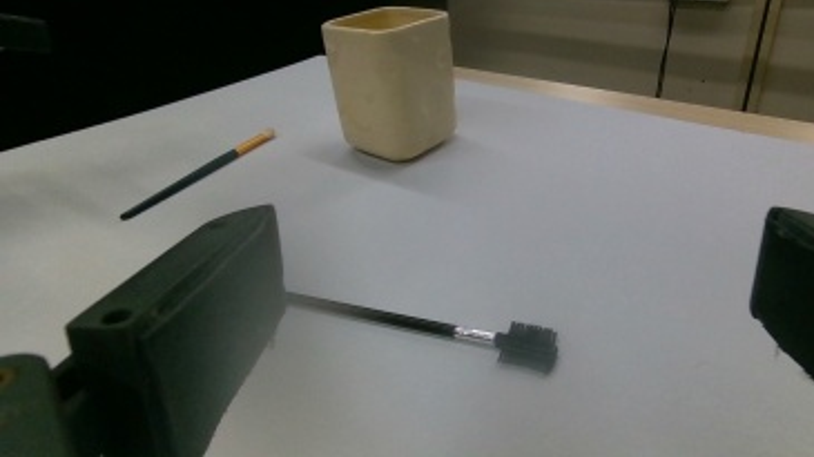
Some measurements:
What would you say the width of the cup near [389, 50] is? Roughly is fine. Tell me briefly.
Somewhere near 10 centimetres.
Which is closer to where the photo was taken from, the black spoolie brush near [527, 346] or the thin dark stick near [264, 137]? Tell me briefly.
Pretty sure it's the black spoolie brush.
